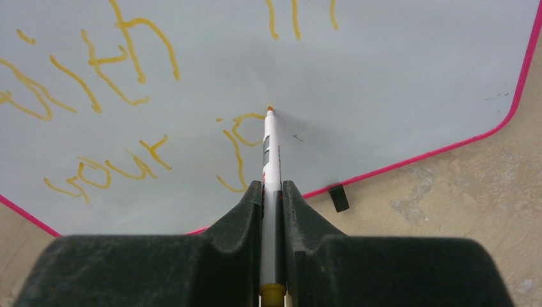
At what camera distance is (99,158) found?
0.677 ft

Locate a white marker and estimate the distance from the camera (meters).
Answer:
(271, 160), 0.151 meters

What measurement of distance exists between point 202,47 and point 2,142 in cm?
15.6

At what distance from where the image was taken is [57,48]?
0.520 ft

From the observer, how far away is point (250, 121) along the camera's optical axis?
0.21 meters

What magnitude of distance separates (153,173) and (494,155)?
0.32 m

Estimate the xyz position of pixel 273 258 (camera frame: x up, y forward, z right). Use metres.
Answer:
(-0.033, 0.093, -0.001)

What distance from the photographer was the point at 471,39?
0.633 ft

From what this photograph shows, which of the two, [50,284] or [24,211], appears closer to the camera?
[50,284]

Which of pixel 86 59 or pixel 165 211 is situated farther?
pixel 165 211

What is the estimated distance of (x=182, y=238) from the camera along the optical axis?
35 millimetres

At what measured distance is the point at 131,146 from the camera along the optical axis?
204mm

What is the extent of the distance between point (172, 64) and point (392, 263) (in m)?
0.18

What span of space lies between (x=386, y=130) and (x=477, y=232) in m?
0.14

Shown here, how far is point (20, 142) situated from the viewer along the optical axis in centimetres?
19.1

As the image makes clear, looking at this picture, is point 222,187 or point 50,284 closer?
point 50,284

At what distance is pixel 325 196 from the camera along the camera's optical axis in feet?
0.93

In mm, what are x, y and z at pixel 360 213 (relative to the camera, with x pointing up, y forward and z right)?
(-55, 276, 84)
